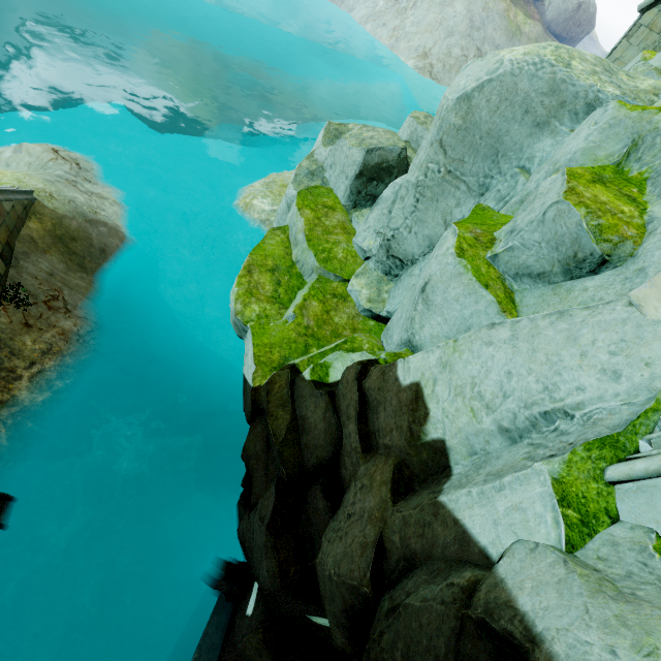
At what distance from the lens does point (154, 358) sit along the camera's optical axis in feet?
30.1

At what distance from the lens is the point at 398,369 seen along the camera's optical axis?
3.87 metres

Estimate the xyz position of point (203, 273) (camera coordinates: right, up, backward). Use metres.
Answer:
(-4.40, 1.99, -11.49)

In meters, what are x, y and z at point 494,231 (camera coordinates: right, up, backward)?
(2.38, 1.43, -4.80)

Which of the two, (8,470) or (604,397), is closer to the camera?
(604,397)

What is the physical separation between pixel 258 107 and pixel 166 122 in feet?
26.1

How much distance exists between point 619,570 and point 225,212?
46.0 ft

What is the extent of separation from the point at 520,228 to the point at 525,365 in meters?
2.44

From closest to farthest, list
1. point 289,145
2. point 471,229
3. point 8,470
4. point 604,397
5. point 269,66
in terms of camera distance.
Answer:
point 604,397
point 471,229
point 8,470
point 289,145
point 269,66

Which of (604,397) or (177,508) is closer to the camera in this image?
(604,397)

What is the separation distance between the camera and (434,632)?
1.75 meters

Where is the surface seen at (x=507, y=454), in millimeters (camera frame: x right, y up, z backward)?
(1329, -934, -2480)

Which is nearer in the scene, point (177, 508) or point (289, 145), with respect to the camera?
point (177, 508)

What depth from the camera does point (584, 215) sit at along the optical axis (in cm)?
342

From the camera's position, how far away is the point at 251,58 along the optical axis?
2986cm

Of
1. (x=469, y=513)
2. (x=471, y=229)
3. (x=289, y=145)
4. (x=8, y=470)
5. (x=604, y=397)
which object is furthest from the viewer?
(x=289, y=145)

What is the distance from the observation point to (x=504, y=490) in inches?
80.6

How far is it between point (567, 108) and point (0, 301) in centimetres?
1155

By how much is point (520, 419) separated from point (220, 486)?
7.74 metres

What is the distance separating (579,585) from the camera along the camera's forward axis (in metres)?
1.35

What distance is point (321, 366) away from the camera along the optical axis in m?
5.85

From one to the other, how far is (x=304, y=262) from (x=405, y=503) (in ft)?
21.9

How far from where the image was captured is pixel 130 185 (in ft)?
39.9
